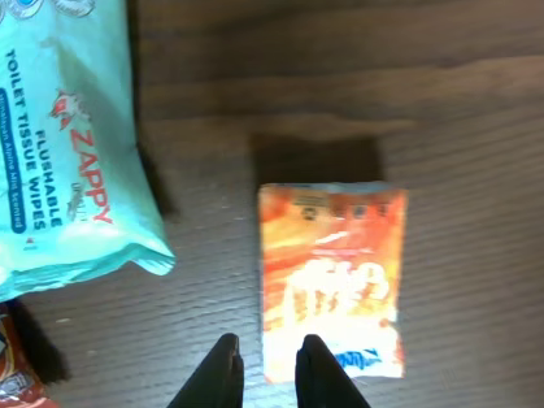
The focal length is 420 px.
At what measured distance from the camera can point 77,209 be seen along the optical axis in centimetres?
13.8

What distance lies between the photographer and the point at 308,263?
148 mm

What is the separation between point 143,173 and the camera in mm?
162

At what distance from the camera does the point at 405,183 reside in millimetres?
178

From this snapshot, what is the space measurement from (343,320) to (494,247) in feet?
0.26

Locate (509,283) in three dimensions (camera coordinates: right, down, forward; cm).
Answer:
(10.4, 3.5, 18.5)

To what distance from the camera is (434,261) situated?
0.18 m

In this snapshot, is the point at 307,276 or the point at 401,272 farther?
the point at 401,272

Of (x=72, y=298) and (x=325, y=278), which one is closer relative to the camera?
(x=325, y=278)

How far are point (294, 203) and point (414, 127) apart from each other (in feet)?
0.22

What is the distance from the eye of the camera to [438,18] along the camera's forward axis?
0.567ft

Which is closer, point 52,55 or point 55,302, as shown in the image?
point 52,55

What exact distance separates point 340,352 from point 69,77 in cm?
13.4

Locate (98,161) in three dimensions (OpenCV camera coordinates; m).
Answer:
(-0.058, -0.014, 0.139)

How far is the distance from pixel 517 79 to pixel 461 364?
12.5 centimetres

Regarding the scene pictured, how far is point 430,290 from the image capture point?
0.18 m

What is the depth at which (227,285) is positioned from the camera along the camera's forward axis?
0.584 ft

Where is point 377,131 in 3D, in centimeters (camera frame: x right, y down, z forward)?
(4.3, -3.0, 17.6)

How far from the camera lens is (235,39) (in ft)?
0.55

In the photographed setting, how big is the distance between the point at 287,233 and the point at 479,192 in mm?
91

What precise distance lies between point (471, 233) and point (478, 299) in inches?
1.17
